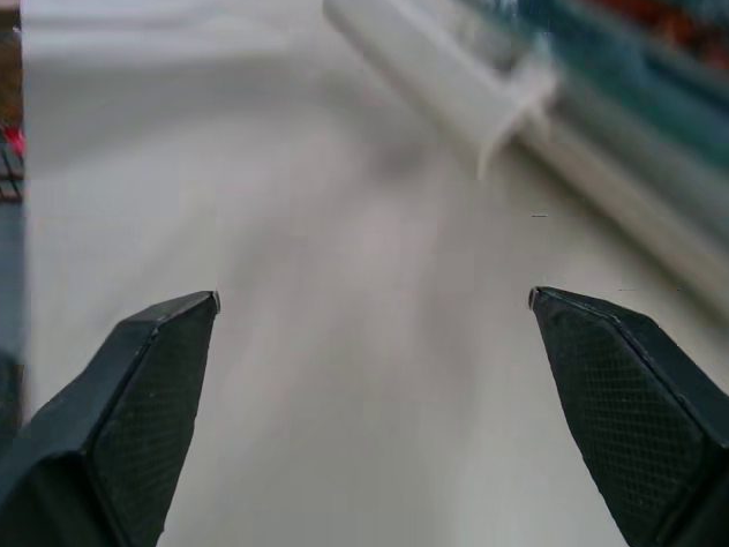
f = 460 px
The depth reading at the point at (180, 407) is 3.1 inches.
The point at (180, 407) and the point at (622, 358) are 2.9 inches apart.
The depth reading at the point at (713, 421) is 2.3 inches.
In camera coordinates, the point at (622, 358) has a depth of 2.8 inches.
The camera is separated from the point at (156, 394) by 2.7 inches.
